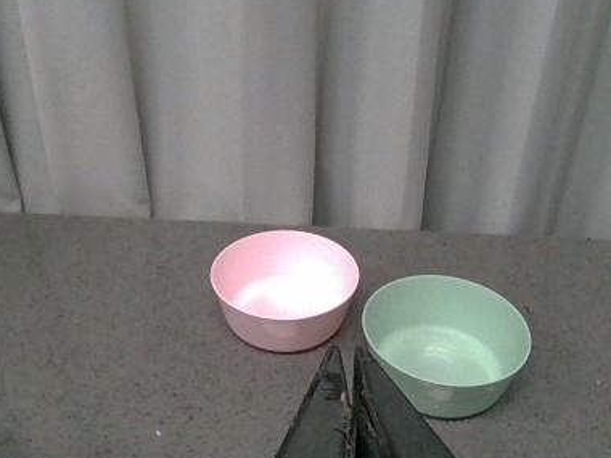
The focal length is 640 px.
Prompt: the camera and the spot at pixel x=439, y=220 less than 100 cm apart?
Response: Yep

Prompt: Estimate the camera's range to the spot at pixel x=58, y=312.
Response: Somewhere near 54 cm.

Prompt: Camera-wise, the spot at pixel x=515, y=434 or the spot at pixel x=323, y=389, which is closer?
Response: It's the spot at pixel x=323, y=389.

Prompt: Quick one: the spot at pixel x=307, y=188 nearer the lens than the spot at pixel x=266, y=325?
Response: Nope

